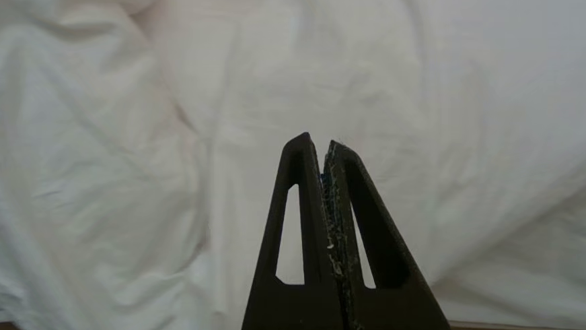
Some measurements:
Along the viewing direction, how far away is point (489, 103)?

around 13.6 in

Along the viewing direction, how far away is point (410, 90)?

around 13.7 in

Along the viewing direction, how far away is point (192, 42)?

around 16.8 in

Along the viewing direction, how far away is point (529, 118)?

around 13.5 in

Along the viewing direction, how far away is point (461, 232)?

around 13.9 in

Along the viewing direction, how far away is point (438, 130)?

around 13.5 in

